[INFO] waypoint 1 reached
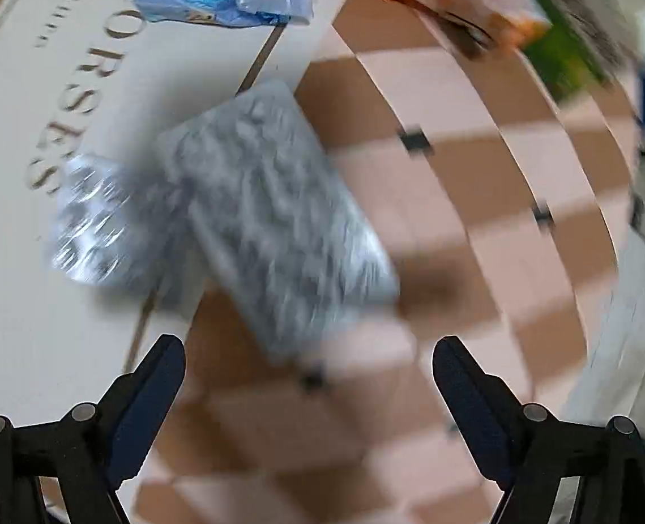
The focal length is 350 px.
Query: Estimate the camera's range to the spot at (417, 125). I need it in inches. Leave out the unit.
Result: 5.3
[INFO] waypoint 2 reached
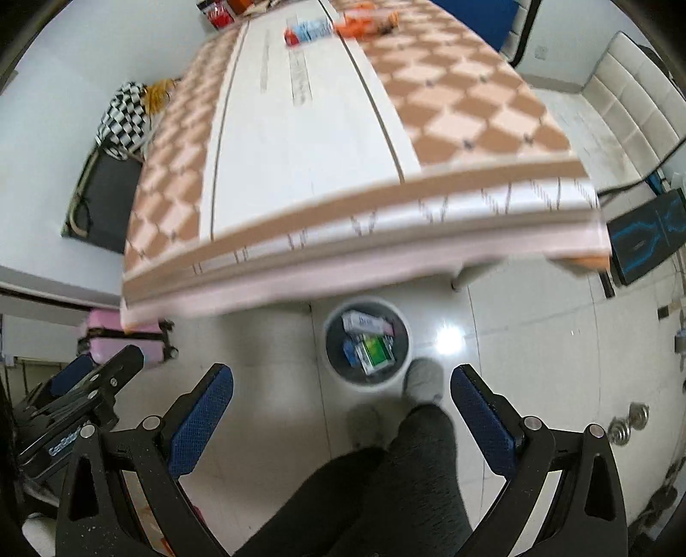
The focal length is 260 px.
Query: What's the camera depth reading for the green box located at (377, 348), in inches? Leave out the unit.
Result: 28.3
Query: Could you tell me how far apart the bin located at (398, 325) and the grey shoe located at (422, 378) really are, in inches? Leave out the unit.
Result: 9.6
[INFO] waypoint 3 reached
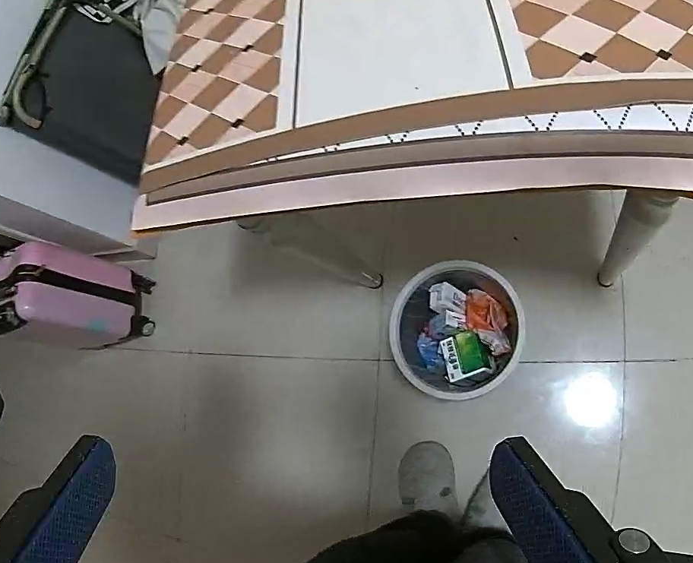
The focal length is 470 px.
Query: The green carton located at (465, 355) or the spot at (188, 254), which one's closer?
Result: green carton located at (465, 355)
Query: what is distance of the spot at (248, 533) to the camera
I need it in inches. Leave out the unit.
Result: 42.9
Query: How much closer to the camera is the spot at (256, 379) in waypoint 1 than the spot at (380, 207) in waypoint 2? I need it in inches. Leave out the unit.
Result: 3.7
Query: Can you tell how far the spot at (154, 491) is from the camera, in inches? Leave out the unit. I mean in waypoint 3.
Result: 48.4
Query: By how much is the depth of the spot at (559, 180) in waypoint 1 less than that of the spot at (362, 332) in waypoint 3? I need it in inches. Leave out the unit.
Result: 38.2
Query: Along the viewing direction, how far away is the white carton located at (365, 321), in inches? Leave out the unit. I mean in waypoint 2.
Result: 28.9
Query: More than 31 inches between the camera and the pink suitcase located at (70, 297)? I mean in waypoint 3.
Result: yes
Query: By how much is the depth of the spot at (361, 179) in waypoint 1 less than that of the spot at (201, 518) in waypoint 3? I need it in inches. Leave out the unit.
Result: 40.0
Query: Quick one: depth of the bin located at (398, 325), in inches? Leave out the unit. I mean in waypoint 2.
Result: 26.9
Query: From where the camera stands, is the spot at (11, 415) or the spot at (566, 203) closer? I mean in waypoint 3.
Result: spot at (566, 203)
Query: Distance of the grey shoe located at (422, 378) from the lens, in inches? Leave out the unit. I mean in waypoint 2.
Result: 30.9
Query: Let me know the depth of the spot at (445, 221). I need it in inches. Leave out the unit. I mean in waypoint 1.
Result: 5.5
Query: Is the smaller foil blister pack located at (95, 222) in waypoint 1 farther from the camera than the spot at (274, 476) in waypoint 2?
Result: no
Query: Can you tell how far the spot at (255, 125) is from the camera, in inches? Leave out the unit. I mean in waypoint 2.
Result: 11.4
